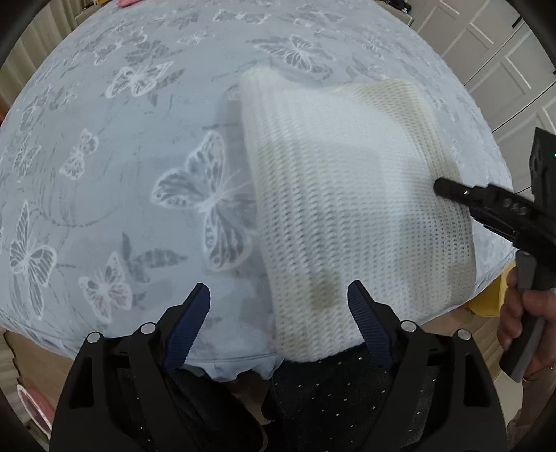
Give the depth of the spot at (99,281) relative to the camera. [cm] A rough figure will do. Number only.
15

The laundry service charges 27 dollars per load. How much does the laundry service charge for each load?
It charges 27 dollars per load.

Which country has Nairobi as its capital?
Nairobi is the capital of Kenya.

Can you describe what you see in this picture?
A pale, soft-looking piece of fabric lies on a grey cover printed with butterflies, with dark gripper fingers at the bottom and another dark gripper reaching in from the right, and wooden flooring showing at the edges.

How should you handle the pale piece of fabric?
Pinch it gently by an edge and move it slowly so it doesn't stretch or bunch up.

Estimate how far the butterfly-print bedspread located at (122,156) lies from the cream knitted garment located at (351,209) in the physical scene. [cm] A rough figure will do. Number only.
24

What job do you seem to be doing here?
I seem to be folding or straightening a piece of cloth on a bed-like surface.

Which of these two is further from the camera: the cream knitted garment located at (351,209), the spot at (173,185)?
spot at (173,185)

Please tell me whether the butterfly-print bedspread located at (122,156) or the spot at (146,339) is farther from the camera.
butterfly-print bedspread located at (122,156)

